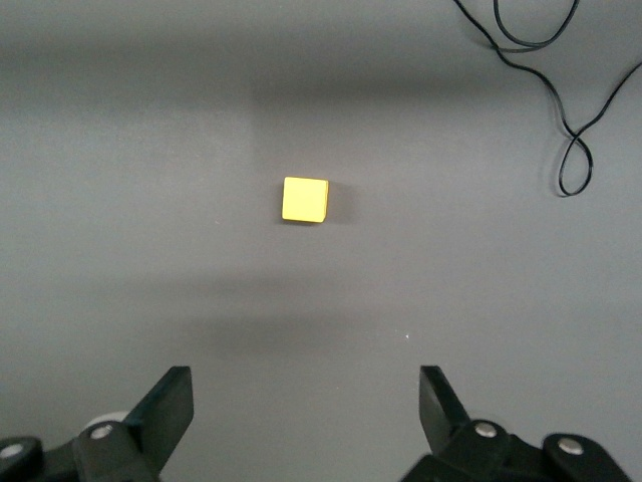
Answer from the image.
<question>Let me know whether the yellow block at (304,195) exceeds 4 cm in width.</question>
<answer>yes</answer>
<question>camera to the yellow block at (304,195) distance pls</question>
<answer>462 mm</answer>
